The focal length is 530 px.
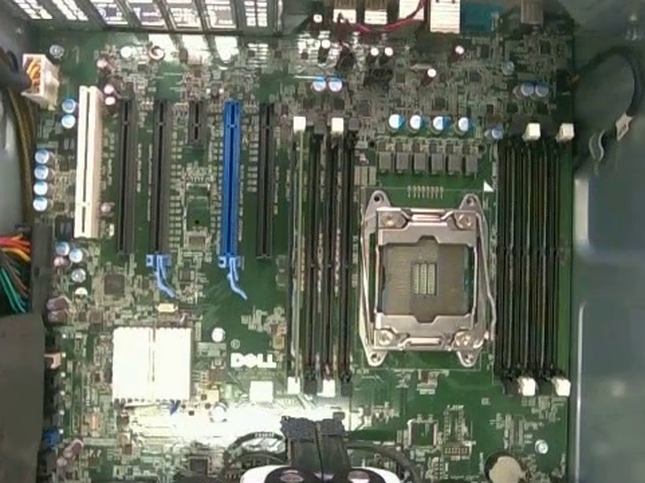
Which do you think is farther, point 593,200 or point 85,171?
point 593,200

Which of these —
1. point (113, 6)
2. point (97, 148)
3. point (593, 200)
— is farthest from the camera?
point (593, 200)

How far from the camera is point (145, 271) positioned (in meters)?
0.306

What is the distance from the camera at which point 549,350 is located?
12.82 inches

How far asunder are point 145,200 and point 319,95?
0.399 ft

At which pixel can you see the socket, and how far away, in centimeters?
(425, 274), 32.0 centimeters

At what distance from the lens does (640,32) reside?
0.907 feet

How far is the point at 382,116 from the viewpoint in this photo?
0.322 m

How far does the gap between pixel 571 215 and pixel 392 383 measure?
0.151 meters

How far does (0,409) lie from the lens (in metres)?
0.232

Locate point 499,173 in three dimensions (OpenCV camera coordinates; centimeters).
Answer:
(10.7, -4.1, 32.7)

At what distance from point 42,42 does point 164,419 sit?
0.773ft

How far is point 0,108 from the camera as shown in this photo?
0.263 m

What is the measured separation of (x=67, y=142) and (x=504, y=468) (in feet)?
1.063

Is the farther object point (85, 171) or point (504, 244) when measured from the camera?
point (504, 244)

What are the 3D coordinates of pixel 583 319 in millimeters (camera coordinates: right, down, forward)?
(155, 47, 323)

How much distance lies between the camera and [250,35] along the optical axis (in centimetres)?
31.5

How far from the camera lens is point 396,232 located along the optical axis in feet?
1.029
